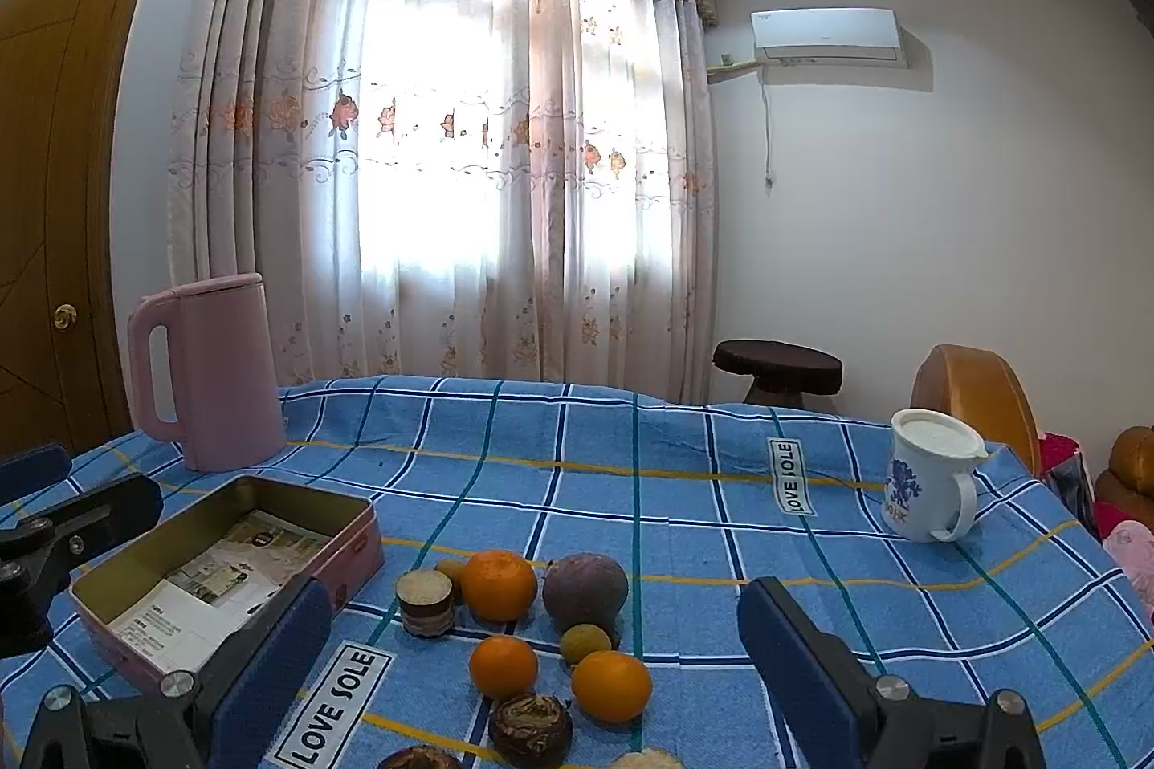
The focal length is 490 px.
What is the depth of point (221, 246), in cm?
87.7
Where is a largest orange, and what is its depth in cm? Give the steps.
Position in the image: (498, 585)
Edges: (460, 585), (536, 585)
Size in the image = 536 - 460 = 76 px
Physical size ≈ 4.6 cm
Distance from the camera = focal length · physical size / size in the image = 490 · 4.6 / 76 = 29.7 cm
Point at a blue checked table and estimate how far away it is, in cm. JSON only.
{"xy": [687, 446], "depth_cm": 47.3}
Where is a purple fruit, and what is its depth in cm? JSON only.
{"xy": [585, 592], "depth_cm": 26.6}
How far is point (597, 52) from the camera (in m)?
1.506
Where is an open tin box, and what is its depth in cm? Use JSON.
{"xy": [359, 526], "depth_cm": 31.8}
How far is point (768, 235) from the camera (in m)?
2.208
